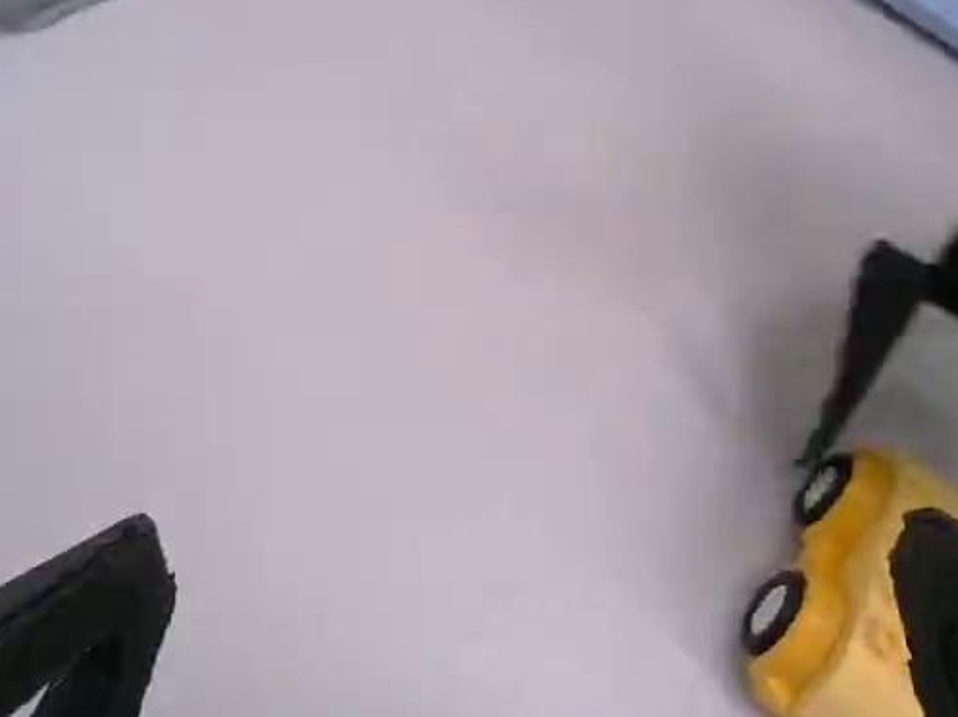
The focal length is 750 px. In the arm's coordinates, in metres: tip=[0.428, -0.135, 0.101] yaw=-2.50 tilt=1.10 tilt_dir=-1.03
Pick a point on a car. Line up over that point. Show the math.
Car: pixel (862, 581)
Where the gripper would land: (433, 700)
Gap right in the image ≈ 0.118 m
Gap up in the image ≈ 0.029 m
Image right, in the arm's axes = (cos(yaw), sin(yaw)) = (cos(-2.50), sin(-2.50)) = (-0.801, -0.598)
Image up, in the arm's axes = (-sin(yaw), cos(yaw)) = (0.598, -0.801)
Move = gap right · image right + gap up · image up = 0.118 · (-0.801, -0.598) + 0.029 · (0.598, -0.801) = (-0.077, -0.094) m
Target = tip + move = (0.428, -0.135) + (-0.077, -0.094) = (0.351, -0.229) m
Length of the move = √((-0.077)² + (-0.094)²) = 0.122 m
Lined up before moving (within 0.02 m)? 0.122 ≥ 0.02, so no
